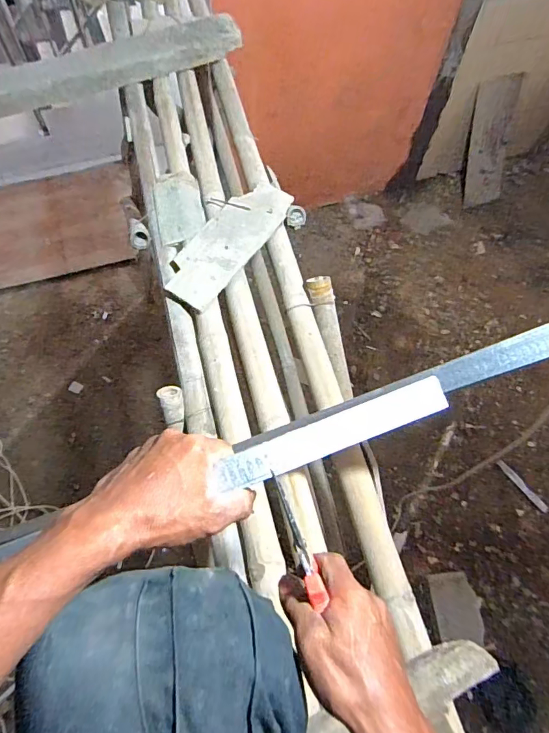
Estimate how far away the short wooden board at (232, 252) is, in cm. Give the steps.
Edge pixels: (275, 187), (174, 300)
True size ≈ 32.4 cm
Size in the image = √((275 − 174)² + (300 − 187)²) = 152 px
Focal length ≈ 450 px
Depth = focal length × true size ÷ size in the image = 450 × 32.4 ÷ 152 = 95.9 cm
